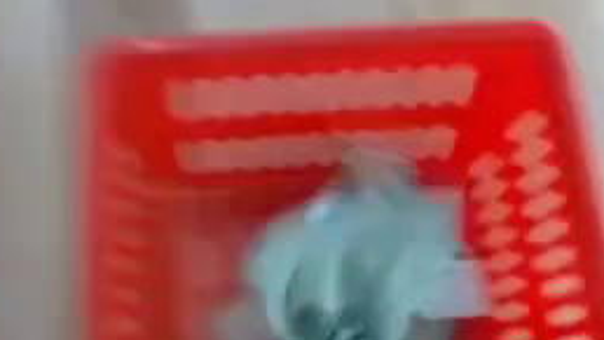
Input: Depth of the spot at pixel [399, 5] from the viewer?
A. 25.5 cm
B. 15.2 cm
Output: A
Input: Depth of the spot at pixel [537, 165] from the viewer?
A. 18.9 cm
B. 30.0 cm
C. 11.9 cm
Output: A
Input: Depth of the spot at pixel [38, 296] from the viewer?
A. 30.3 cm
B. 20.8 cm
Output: B
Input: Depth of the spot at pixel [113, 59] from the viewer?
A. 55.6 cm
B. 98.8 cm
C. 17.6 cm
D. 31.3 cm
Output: C
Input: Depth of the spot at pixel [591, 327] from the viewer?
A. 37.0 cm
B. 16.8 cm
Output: B
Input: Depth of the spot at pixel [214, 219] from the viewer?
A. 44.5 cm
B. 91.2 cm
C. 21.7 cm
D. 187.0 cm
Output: C
